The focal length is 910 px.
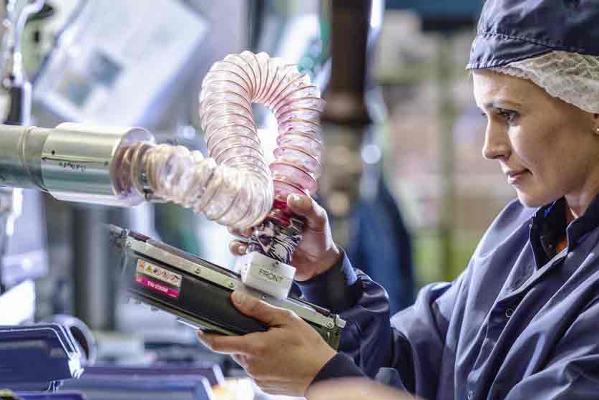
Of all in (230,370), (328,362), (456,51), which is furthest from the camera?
(456,51)

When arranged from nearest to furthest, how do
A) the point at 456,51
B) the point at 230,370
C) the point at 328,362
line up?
the point at 328,362, the point at 230,370, the point at 456,51

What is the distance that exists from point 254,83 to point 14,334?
53cm

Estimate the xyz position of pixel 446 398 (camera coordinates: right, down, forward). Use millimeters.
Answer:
(280, 377, 1769)

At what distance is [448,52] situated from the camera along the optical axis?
3.98 meters

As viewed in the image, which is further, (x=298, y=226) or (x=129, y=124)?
(x=129, y=124)

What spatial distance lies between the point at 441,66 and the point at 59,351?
306 centimetres

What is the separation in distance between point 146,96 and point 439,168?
1.36 meters

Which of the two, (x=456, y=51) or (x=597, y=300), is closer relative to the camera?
(x=597, y=300)

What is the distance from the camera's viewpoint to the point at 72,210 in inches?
142

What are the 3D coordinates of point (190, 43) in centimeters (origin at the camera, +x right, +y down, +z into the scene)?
(-41, -58, 338)

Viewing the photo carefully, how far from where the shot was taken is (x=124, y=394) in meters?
1.42

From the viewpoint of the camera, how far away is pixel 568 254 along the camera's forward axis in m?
1.57

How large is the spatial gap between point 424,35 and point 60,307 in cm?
189

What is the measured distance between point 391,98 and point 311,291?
8.29 feet

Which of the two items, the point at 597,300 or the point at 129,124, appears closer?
the point at 597,300

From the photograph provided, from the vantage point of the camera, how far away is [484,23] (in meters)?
1.59

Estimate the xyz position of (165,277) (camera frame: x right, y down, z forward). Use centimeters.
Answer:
(-19, 11, 131)

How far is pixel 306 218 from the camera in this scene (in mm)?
1544

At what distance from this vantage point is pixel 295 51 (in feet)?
10.3

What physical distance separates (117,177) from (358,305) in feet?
2.43

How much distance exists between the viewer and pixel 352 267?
176cm

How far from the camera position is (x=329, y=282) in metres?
1.70
